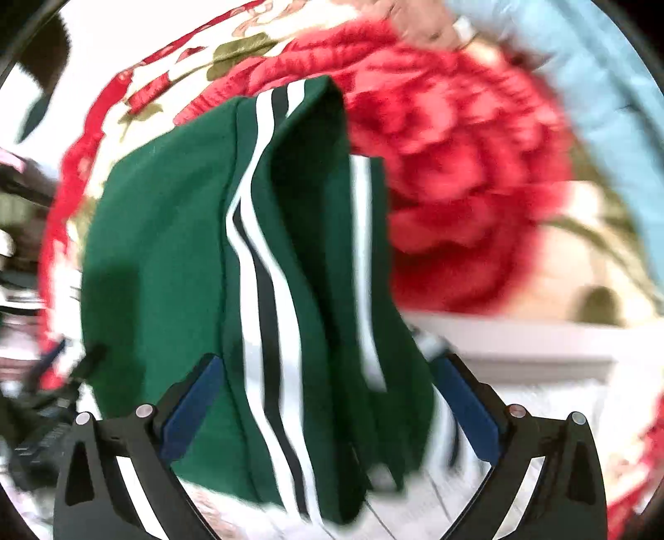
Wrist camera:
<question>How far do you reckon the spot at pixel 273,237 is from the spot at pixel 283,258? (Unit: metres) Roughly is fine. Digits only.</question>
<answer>0.01</answer>
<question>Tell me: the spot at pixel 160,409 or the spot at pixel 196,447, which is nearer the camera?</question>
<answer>spot at pixel 160,409</answer>
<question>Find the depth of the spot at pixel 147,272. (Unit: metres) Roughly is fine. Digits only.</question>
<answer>0.12</answer>
